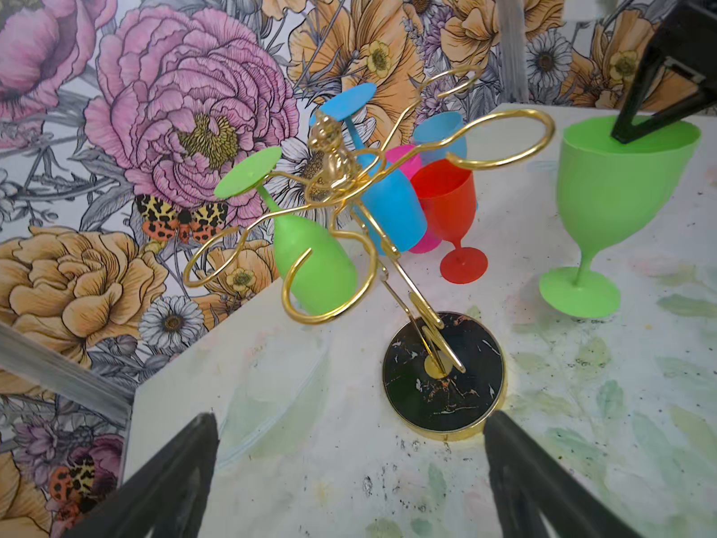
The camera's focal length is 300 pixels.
The offset in depth of the surface at (x=210, y=289) relative to the surface at (x=56, y=229) is 17 cm.
The actual distance between the surface at (x=507, y=373) and the surface at (x=210, y=289) is close to 60 cm.
The segment joining the surface at (x=629, y=345) and the surface at (x=149, y=445) has a length of 73 cm.
Seen from the camera, the surface at (x=382, y=207) lies at a depth of 34 cm.
In this image, the surface at (x=66, y=180) is behind the surface at (x=507, y=373) by roughly 11 cm.
In camera coordinates, the surface at (x=149, y=445) has a depth of 54 cm.
The range from the camera to the surface at (x=629, y=345) is 34 cm.
